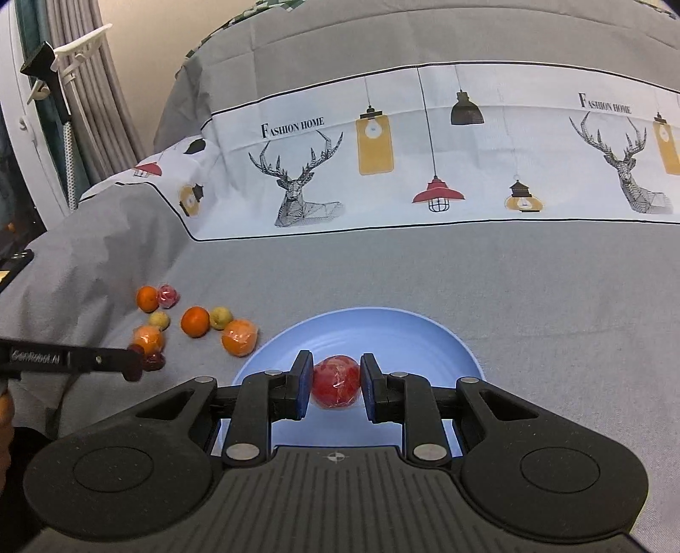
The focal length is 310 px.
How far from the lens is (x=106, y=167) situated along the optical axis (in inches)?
28.81

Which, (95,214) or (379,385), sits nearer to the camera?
(379,385)

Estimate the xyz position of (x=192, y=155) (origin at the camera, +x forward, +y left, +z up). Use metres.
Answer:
(0.595, 0.308, 0.276)

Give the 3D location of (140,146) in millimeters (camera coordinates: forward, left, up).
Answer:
(903, 699, 488)

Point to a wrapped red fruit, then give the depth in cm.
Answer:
(336, 380), 15.1 cm

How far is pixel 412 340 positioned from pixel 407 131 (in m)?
0.39

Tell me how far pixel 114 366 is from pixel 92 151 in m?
0.85

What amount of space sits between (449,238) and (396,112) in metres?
0.26

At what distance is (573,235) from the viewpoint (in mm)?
337

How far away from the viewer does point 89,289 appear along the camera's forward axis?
344 mm

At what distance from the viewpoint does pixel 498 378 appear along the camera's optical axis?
226 mm

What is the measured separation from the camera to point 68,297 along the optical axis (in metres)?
0.31

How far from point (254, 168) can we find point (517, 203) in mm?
485

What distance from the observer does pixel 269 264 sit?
1.453 ft

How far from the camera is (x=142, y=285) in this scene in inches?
17.42

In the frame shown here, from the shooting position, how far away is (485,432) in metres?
0.06

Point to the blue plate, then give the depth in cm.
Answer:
[361, 330], 28.8 cm

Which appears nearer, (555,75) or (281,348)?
(281,348)

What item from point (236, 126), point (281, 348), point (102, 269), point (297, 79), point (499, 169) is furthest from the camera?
point (236, 126)
